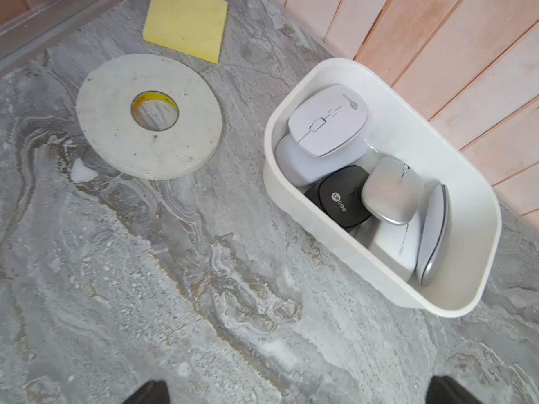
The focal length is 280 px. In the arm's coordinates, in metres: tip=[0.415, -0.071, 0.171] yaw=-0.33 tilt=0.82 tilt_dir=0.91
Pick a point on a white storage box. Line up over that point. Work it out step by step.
White storage box: pixel (399, 133)
Where the gripper would land: (238, 348)
Gap right in the image ~ 0.162 m
Gap up in the image ~ 0.211 m
Image right, in the arm's axes = (cos(yaw), sin(yaw)) = (cos(-0.33), sin(-0.33)) = (0.946, -0.324)
Image up, in the arm's axes = (-sin(yaw), cos(yaw)) = (0.324, 0.946)
Move = gap right * image right + gap up * image up = 0.162 * (0.946, -0.324) + 0.211 * (0.324, 0.946) = (0.222, 0.147) m
Target = tip + move = (0.415, -0.071) + (0.222, 0.147) = (0.637, 0.076) m
Distance to move = sqrt(0.222**2 + 0.147**2) = 0.266 m
Already lined up (within 0.02 m)? 0.266 >= 0.02, so no
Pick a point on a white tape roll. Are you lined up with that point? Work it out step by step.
White tape roll: pixel (129, 92)
Where the gripper would land: (238, 348)
Gap right in the image ~ -0.113 m
Gap up in the image ~ 0.213 m
Image right, in the arm's axes = (cos(yaw), sin(yaw)) = (cos(-0.33), sin(-0.33)) = (0.946, -0.324)
Image up, in the arm's axes = (-sin(yaw), cos(yaw)) = (0.324, 0.946)
Move = gap right * image right + gap up * image up = -0.113 * (0.946, -0.324) + 0.213 * (0.324, 0.946) = (-0.038, 0.238) m
Target = tip + move = (0.415, -0.071) + (-0.038, 0.238) = (0.377, 0.167) m
Distance to move = sqrt((-0.038)**2 + 0.238**2) = 0.241 m
Lined up (within 0.02 m)? 0.241 >= 0.02, so no
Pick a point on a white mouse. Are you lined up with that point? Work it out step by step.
White mouse: pixel (328, 121)
Where the gripper would land: (238, 348)
Gap right in the image ~ 0.070 m
Gap up in the image ~ 0.197 m
Image right, in the arm's axes = (cos(yaw), sin(yaw)) = (cos(-0.33), sin(-0.33)) = (0.946, -0.324)
Image up, in the arm's axes = (-sin(yaw), cos(yaw)) = (0.324, 0.946)
Move = gap right * image right + gap up * image up = 0.070 * (0.946, -0.324) + 0.197 * (0.324, 0.946) = (0.130, 0.164) m
Target = tip + move = (0.415, -0.071) + (0.130, 0.164) = (0.545, 0.093) m
Distance to move = sqrt(0.130**2 + 0.164**2) = 0.209 m
Lined up (within 0.02 m)? 0.209 >= 0.02, so no
